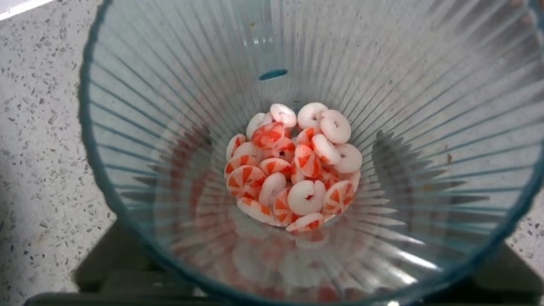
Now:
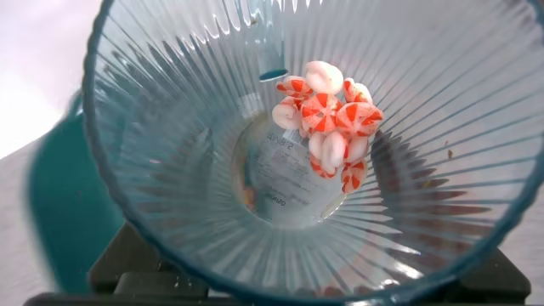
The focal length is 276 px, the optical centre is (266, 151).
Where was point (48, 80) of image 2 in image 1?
out of view
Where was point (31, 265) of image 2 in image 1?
out of view
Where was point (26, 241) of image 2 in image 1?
out of view
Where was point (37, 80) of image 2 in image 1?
out of view
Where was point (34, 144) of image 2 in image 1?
out of view
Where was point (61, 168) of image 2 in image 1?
out of view
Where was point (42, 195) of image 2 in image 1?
out of view
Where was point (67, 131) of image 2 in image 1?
out of view
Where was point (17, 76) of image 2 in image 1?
out of view
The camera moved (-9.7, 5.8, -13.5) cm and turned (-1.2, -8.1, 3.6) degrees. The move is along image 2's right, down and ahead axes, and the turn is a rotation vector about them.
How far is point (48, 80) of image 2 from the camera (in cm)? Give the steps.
Match in image 1: out of view, so can't triangulate
Depth: about 27.5 cm
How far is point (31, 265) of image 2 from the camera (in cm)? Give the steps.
Match in image 1: out of view, so can't triangulate
Depth: about 24.4 cm
